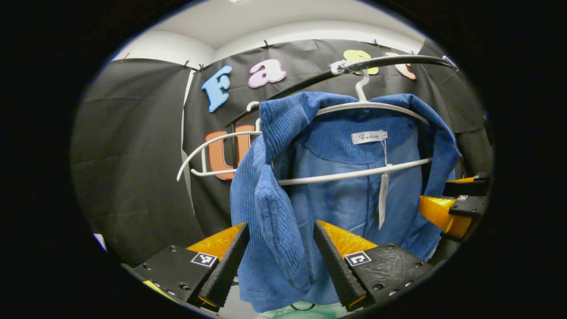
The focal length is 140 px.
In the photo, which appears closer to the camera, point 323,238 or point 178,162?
point 323,238

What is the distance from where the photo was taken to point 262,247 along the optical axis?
13.0 centimetres

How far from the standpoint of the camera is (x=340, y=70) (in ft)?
0.458

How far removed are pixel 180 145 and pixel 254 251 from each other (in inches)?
30.66

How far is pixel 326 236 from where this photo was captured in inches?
3.81

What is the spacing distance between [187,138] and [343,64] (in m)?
0.834

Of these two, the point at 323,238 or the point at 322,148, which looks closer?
the point at 323,238

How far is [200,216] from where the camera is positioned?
2.263ft

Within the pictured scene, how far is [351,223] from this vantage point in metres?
0.158

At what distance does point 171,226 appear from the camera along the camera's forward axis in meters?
0.501

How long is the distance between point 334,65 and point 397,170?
0.184m

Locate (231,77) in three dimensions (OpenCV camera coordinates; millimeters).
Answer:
(-292, -550, 640)

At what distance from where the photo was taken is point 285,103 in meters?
0.106

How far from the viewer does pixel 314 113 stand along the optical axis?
14.0 centimetres

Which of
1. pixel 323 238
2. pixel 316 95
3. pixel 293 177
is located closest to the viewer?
pixel 323 238

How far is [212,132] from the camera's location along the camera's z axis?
666 millimetres

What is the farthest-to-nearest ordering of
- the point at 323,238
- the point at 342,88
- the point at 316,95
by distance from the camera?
the point at 342,88, the point at 316,95, the point at 323,238

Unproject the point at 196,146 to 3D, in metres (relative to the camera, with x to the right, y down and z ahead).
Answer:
(-0.475, -0.093, 0.679)

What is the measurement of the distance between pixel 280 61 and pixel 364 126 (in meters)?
0.708

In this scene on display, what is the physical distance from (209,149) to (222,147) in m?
0.082

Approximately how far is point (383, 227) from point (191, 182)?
34.11 inches

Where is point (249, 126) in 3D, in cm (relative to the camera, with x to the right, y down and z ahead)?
(-15.1, -18.7, 62.3)

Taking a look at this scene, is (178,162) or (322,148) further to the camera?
(178,162)
